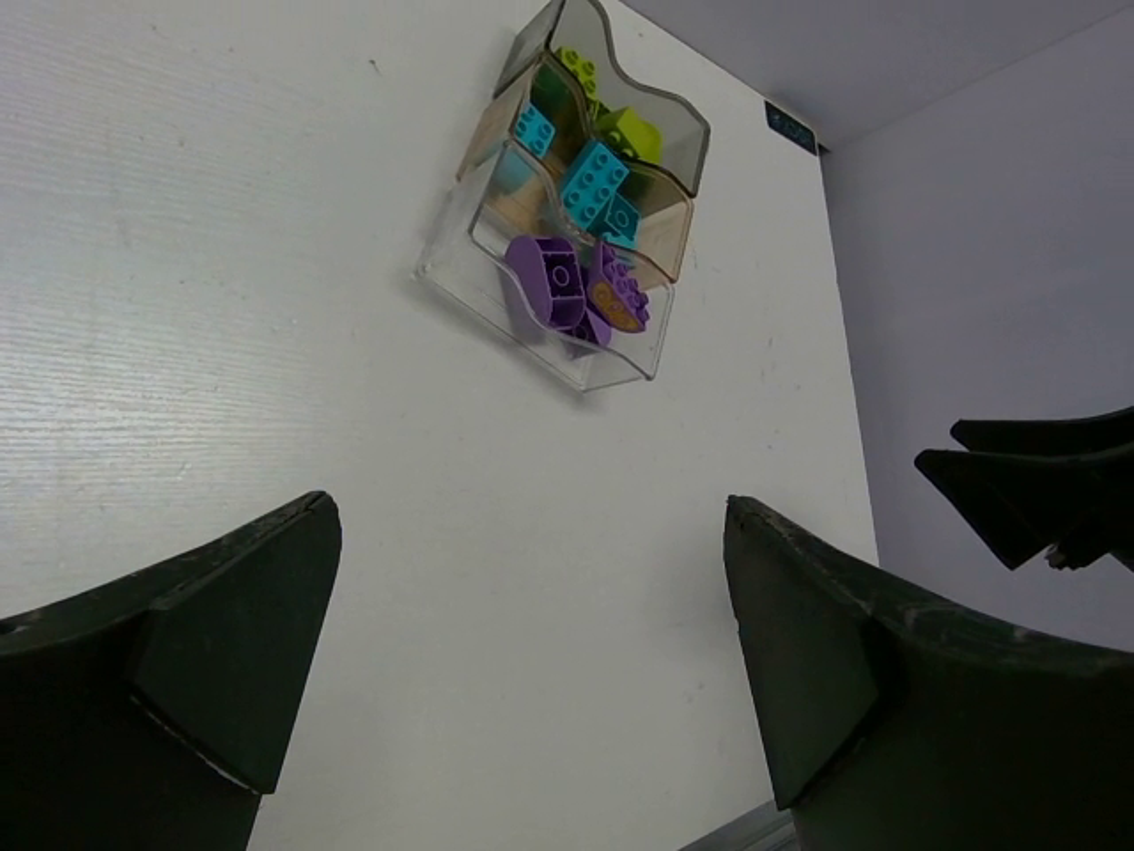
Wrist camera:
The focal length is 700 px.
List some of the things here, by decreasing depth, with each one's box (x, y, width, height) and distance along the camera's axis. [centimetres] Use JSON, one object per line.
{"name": "black digital clock", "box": [765, 101, 54, 53], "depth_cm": 80.4}
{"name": "blue toy block", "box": [590, 193, 50, 57], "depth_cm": 52.5}
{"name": "green toy block", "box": [597, 106, 66, 59], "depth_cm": 50.0}
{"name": "clear plastic bin", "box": [416, 0, 293, 392], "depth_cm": 49.6}
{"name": "green toy block", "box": [556, 46, 41, 59], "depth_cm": 49.3}
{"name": "blue toy block", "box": [560, 140, 69, 90], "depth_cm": 48.4}
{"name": "purple toy block", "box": [571, 307, 42, 40], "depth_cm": 47.7}
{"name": "purple toy block", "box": [586, 239, 64, 94], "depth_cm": 46.0}
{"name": "blue toy block", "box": [514, 105, 41, 53], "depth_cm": 45.9}
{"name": "purple toy block", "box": [505, 236, 81, 96], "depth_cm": 44.8}

